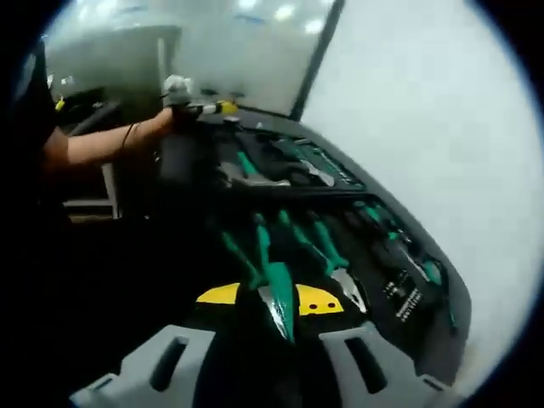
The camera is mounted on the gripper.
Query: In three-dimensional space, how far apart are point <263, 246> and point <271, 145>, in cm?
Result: 27.4
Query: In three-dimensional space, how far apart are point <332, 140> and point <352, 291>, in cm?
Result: 76.8
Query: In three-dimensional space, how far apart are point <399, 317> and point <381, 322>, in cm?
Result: 3.4
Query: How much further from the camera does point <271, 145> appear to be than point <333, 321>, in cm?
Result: 31.5
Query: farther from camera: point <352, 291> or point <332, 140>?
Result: point <332, 140>
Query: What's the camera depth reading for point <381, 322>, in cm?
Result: 12.6
